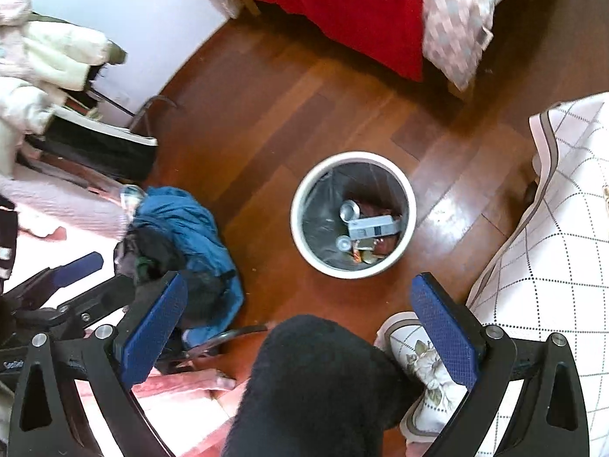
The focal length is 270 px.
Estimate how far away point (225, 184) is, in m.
1.016
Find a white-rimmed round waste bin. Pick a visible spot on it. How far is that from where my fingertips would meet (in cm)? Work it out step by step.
Where the fingertips would meet: at (299, 271), depth ≈ 12.9 cm
White-rimmed round waste bin: at (356, 175), depth ≈ 57.4 cm
Ahead = object depth - fingertip depth = 57.4 - 12.9 = 44.5 cm
Right of the fingertips ≈ 12.7 cm
Down from the fingertips ≈ -8.4 cm
Total distance = √(ahead² + right² + down²) = √(44.5² + 12.7² + (-8.4)²) = 47.0 cm
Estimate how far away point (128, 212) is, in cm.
76.8
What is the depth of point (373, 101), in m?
0.847
